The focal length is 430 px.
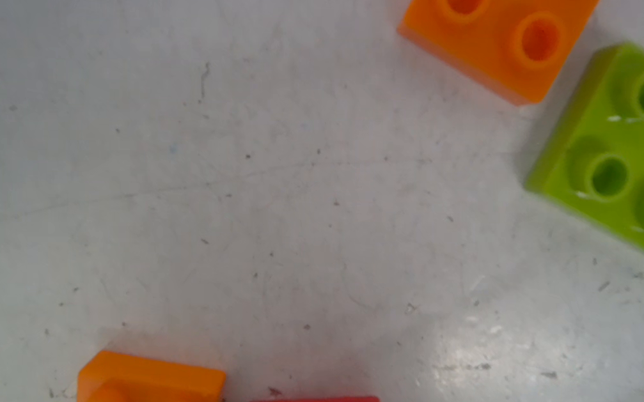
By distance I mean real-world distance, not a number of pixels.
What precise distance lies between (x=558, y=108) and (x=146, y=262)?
0.096 m

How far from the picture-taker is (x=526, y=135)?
0.094 metres

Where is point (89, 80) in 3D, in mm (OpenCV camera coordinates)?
(-49, -24, 92)

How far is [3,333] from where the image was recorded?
100mm

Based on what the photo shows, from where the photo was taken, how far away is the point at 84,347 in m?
0.101

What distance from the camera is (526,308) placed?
0.099 metres

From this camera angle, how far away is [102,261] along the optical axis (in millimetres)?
97

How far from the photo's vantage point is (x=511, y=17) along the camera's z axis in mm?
82

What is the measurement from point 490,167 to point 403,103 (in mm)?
23

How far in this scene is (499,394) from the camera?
0.102 m

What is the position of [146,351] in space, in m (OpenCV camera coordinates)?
(-0.042, 0.034, 0.101)

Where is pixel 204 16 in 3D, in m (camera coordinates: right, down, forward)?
(-0.024, -0.035, 0.090)

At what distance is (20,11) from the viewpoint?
0.090 meters

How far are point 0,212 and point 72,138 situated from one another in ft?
0.078

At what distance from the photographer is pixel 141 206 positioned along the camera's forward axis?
9.6 cm

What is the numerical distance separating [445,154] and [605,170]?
3.0 centimetres

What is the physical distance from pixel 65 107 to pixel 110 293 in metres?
0.040

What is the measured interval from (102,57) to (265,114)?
3.6 cm
